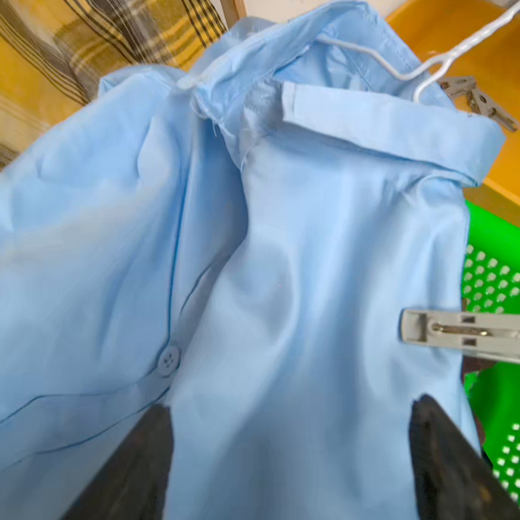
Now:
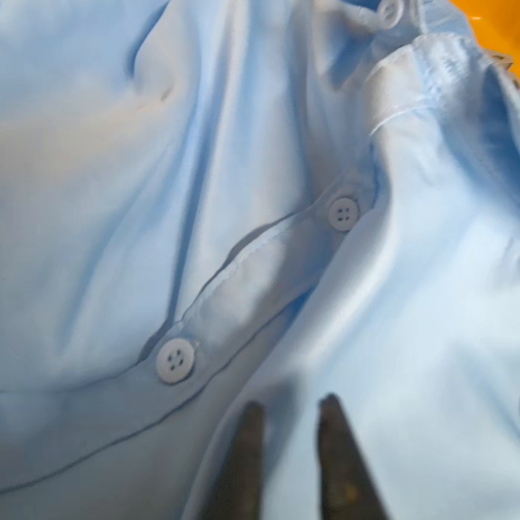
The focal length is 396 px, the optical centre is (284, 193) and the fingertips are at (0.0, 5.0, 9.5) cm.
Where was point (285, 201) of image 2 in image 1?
[234, 234]
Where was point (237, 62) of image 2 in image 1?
[196, 147]
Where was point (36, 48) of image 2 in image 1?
[70, 175]
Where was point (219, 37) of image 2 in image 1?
[189, 132]
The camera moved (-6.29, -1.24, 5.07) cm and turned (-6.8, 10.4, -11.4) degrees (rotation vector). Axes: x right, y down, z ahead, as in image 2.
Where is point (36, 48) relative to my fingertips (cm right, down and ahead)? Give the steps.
Match in image 1: (70, 175)
Lens distortion: small
Corrected for the turn = (70, 175) rotated by (6.8, -10.4, 11.4) degrees = (-25, 66)
Disparity in x = -25 - 36 = -61 px
Pixels from centre = -25 - 284 = -309 px
Depth = (focal length * move right - pixels from centre * move ahead) / disparity = (396 * (-6.29) - (-309) * 5.07) / (-61) = (-2490.84 - (-1566.63)) / (-61) = -924.21 / (-61) = 15.2 cm
Right of the camera ≈ -9.6 cm
Down from the camera ≈ -5.2 cm
From the fingertips = (right, down, depth) - fingertips = (-9.6, -5.2, 15.2) - (0.0, 5.0, 9.5) = (-9.6, -10.2, 5.7) cm
Between the fingers? no
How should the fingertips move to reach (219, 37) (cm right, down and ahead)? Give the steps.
Match in image 1: (189, 132)
Lens distortion: small
Corrected for the turn = (189, 132) rotated by (6.8, -10.4, 11.4) degrees = (125, 51)
Disparity in x = 125 - 219 = -94 px
Pixels from centre = 125 - 284 = -159 px
Depth = (focal length * move right - pixels from centre * move ahead) / disparity = (396 * (-6.29) - (-159) * 5.07) / (-94) = (-2490.84 - (-806.13)) / (-94) = -1684.71 / (-94) = 17.9 cm
Right of the camera ≈ -2.9 cm
Down from the camera ≈ -6.6 cm
From the fingertips = (right, down, depth) - fingertips = (-2.9, -6.6, 17.9) - (0.0, 5.0, 9.5) = (-2.9, -11.6, 8.4) cm
Between the fingers? no
